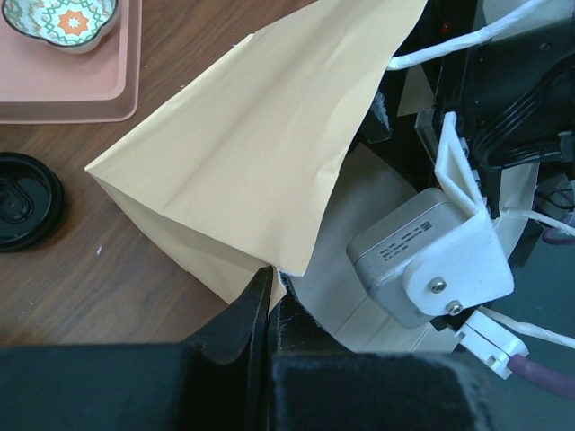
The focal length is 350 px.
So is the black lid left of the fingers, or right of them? left
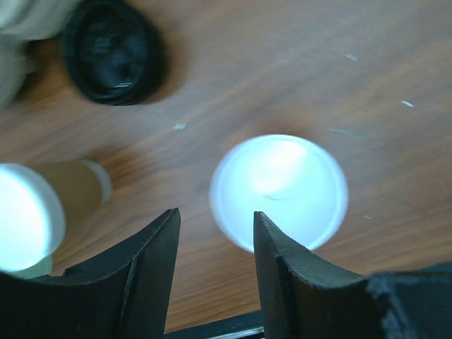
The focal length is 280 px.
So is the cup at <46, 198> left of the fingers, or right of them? left
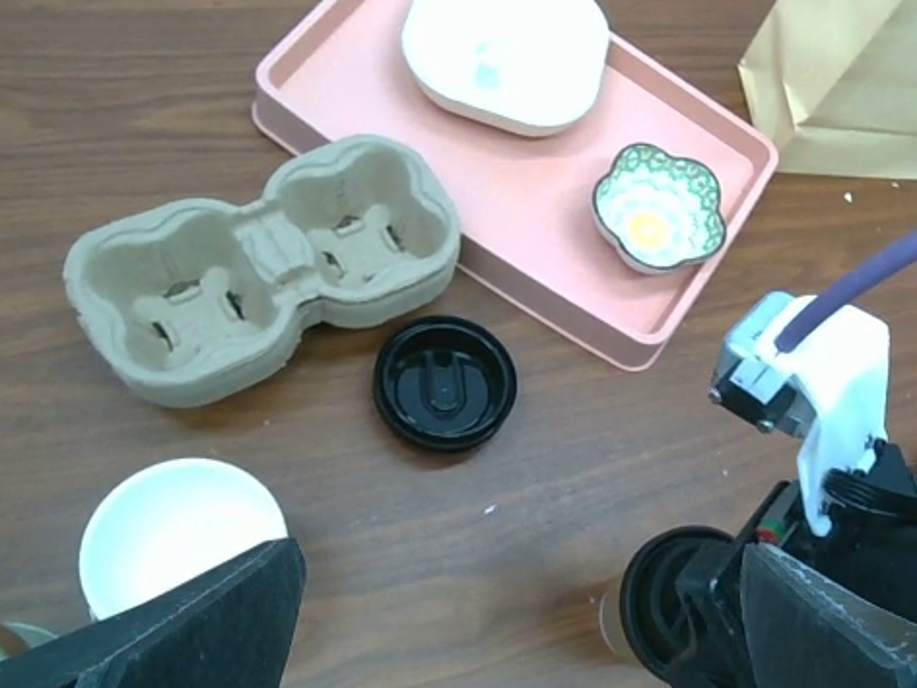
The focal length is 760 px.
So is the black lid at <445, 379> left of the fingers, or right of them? left
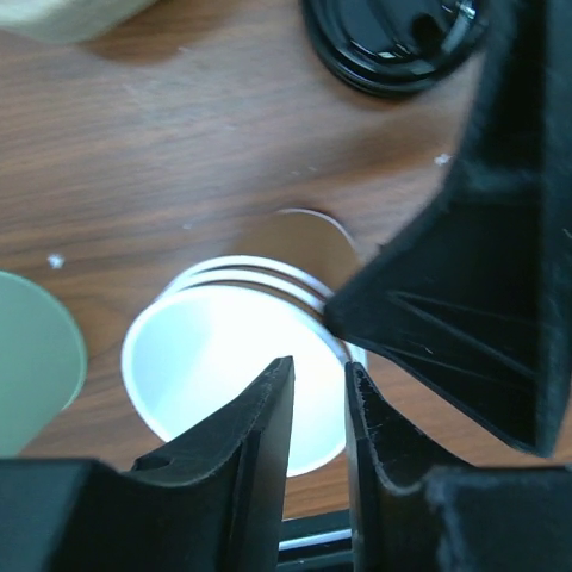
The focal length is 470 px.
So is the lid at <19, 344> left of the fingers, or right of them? left
